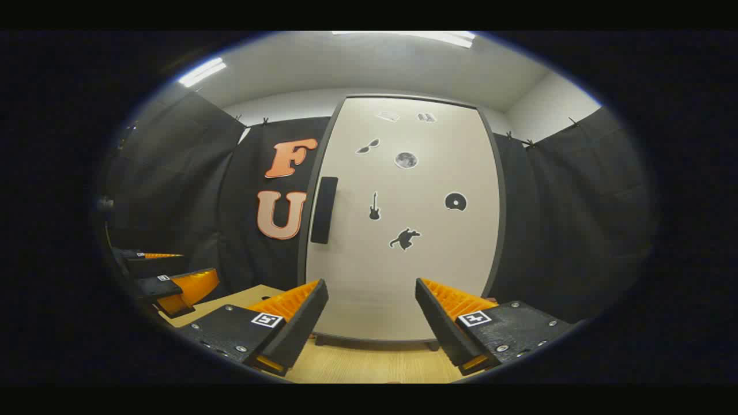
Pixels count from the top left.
Query: Is it more than 100 millimetres from the camera to the closed cabinet door @ <403, 230>?
Result: yes
Query: What depth would a depth sensor at the camera report for pixel <277, 208> (millimetres)? A rough figure will do. Digits only.
Result: 938
Query: What's the spatial distance between pixel <264, 144> and the closed cabinet door @ <403, 230> (millimetres)? A rough figure will do. Digits only.
Result: 1154
Query: I want the depth gap: how far behind pixel <295, 326> is pixel <264, 144> (millimetres)? A rough figure will do. Digits only.
Result: 936
Query: Give the depth of pixel <284, 159> relative to the camera. Answer in millimetres. A rough figure will do. Digits only.
Result: 981
